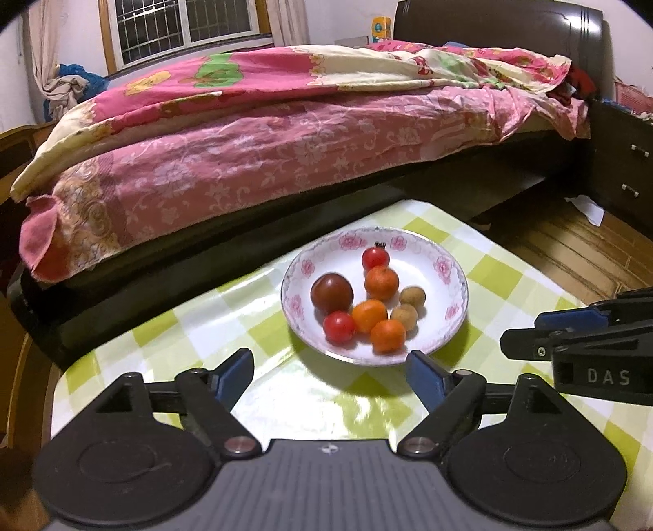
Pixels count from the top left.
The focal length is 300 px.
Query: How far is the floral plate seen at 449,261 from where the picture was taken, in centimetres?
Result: I'd say 30.5 cm.
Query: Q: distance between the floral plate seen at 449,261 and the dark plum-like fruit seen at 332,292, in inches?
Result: Looks like 5.2 in.
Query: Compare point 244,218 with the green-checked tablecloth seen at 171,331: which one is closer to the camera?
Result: Looks like the green-checked tablecloth seen at 171,331.
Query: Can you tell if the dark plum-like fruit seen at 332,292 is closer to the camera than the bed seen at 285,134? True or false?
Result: True
